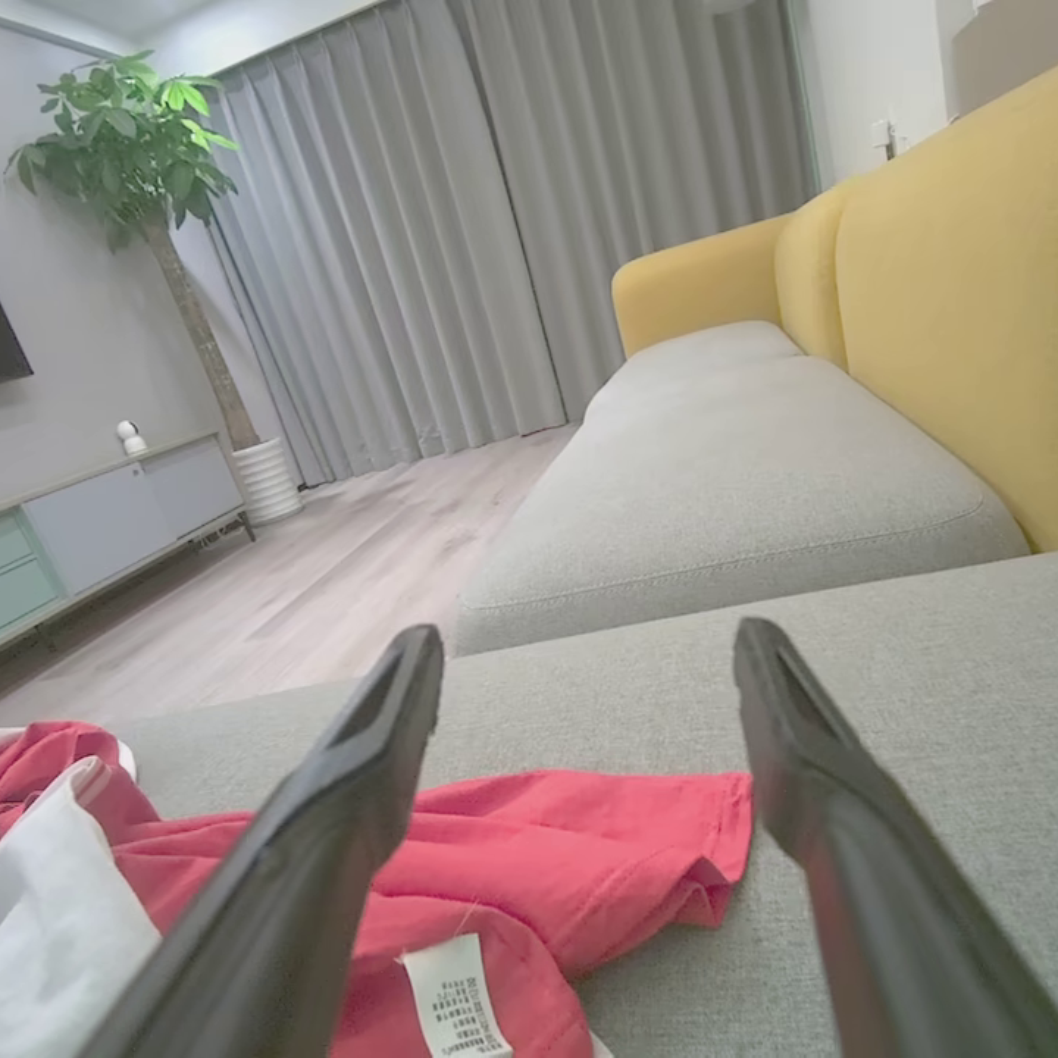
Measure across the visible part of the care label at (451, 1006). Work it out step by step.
Actual span: about 2.1 cm
Endpoints: (419, 1016), (488, 995)
Span in the image = sqrt((488 - 419)^2 + (1016 - 995)^2) = 72 px
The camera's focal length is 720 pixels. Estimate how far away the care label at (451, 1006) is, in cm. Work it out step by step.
Depth = focal length * actual span / span in the image = 720 * 2.1 / 72 = 21.0 cm
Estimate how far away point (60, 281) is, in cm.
287.7
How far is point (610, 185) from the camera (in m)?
3.492
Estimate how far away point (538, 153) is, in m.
3.478
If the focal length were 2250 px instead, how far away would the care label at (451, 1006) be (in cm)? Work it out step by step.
Depth = focal length * actual span / span in the image = 2250 * 2.1 / 72 = 65.6 cm
